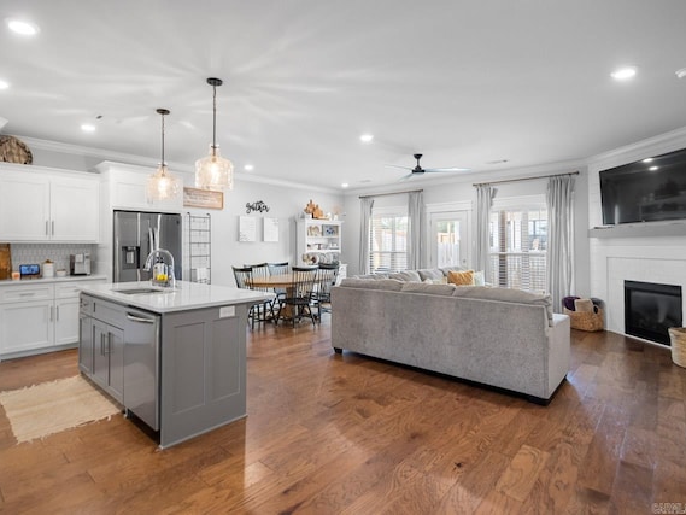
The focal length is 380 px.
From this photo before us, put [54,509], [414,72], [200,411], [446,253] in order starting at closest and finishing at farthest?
[54,509]
[200,411]
[414,72]
[446,253]

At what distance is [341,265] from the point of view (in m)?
8.71

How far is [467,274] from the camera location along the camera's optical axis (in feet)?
19.2

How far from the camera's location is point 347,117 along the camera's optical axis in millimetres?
4088

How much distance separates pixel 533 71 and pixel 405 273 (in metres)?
2.84

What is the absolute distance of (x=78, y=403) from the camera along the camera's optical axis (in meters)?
3.01

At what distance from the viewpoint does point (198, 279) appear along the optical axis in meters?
6.27

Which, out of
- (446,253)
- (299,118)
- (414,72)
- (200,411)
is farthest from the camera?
(446,253)

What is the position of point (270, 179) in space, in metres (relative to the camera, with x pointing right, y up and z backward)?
(-1.43, 1.54, -7.46)

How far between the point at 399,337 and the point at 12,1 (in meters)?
3.81

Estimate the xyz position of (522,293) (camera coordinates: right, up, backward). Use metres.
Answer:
(1.51, -0.30, -3.30)

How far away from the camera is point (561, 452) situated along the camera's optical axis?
2.42 meters

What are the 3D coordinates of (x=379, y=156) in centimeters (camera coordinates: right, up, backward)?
(54, 153, -582)

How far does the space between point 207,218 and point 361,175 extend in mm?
2938

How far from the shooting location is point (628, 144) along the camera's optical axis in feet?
17.3

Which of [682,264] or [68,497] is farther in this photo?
[682,264]

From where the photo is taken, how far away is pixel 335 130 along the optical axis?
455 cm

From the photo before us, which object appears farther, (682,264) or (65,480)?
(682,264)

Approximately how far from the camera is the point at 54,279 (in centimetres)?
439

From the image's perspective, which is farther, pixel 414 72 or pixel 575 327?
pixel 575 327

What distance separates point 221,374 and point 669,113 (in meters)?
5.07

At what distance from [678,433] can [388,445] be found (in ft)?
6.45

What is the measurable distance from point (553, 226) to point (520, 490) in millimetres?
5240
